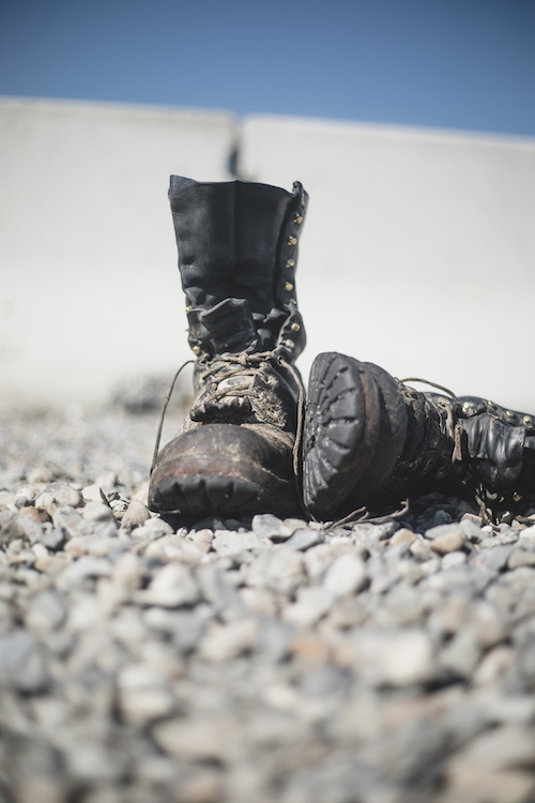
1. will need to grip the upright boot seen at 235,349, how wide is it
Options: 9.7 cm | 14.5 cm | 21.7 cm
9.7 cm
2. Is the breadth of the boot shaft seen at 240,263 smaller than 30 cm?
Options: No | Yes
Yes
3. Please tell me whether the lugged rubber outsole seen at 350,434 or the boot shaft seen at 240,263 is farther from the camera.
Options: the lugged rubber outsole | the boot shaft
the boot shaft
